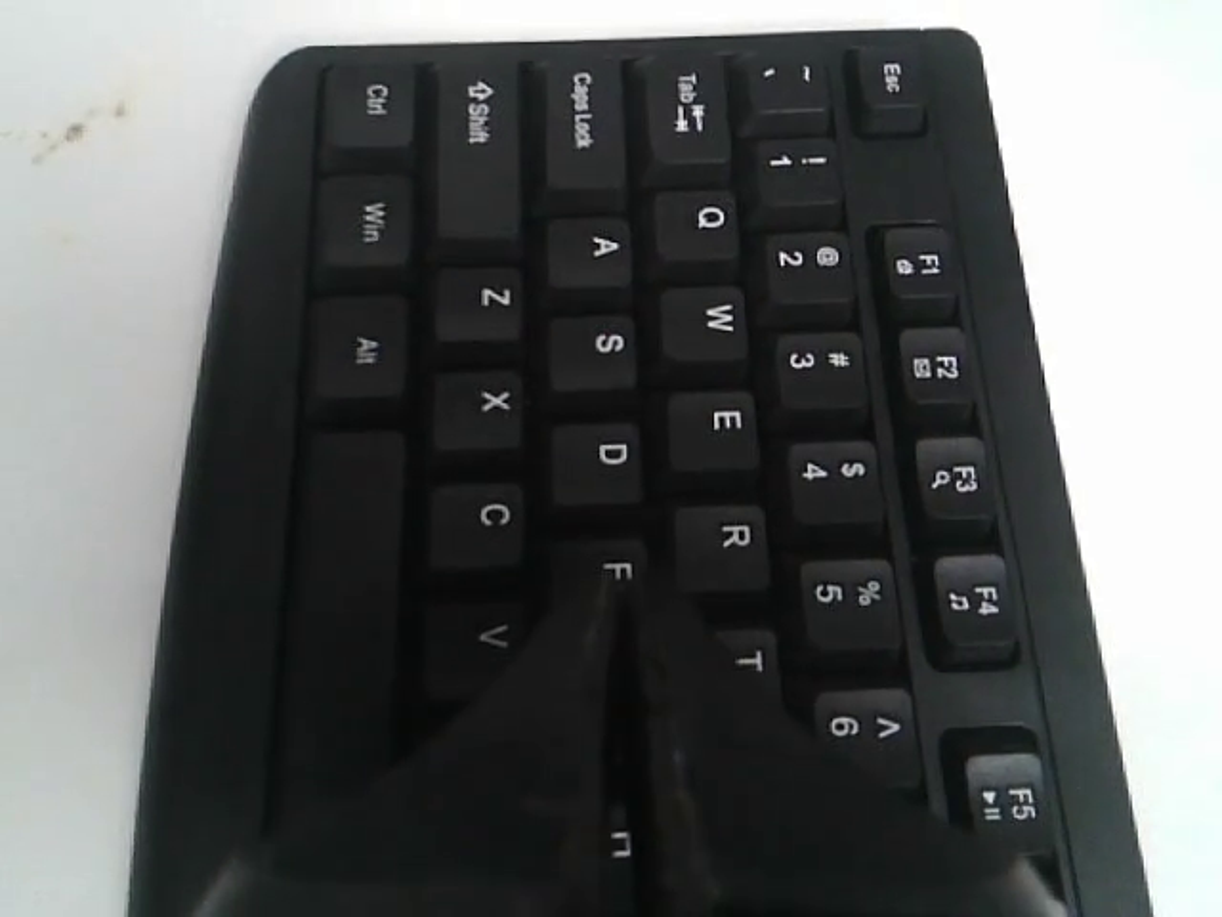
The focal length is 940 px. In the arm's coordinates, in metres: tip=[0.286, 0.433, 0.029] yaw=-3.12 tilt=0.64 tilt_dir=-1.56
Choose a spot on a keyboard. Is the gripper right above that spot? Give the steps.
Keyboard: pixel (617, 310)
Going straight down, the gripper lands at: (614, 687)
Offset right in the picture ~ -0.001 m
Offset up in the picture ~ 0.063 m
Picture right, in the arm's axes = (cos(yaw), sin(yaw)) = (cos(-3.12), sin(-3.12)) = (-1.000, -0.022)
Picture up, in the arm's axes = (-sin(yaw), cos(yaw)) = (0.022, -1.000)
Move = offset right * picture right + offset up * picture up = -0.001 * (-1.000, -0.022) + 0.063 * (0.022, -1.000) = (0.002, -0.063) m
New position = tip + move = (0.286, 0.433) + (0.002, -0.063) = (0.288, 0.370) m
Distance to move = sqrt(0.002**2 + (-0.063)**2) = 0.063 m
Lined up (within 0.02 m)? 0.063 >= 0.02, so no
